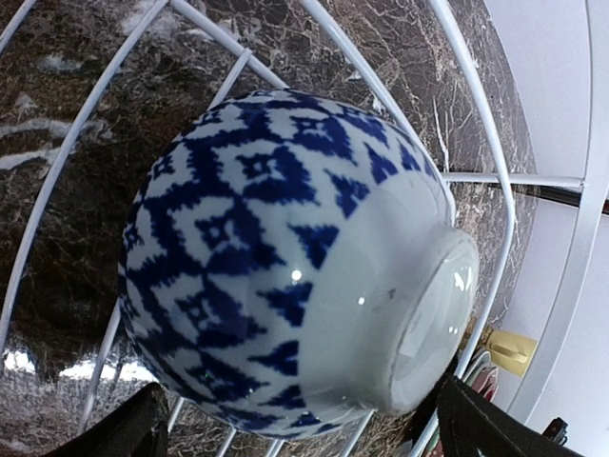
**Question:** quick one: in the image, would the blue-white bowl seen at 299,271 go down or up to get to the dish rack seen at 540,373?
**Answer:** Down

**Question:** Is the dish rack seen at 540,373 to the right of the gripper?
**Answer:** Yes

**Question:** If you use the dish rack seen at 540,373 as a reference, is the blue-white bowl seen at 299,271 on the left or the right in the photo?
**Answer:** Left

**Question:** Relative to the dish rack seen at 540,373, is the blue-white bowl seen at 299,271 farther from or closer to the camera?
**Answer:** Closer

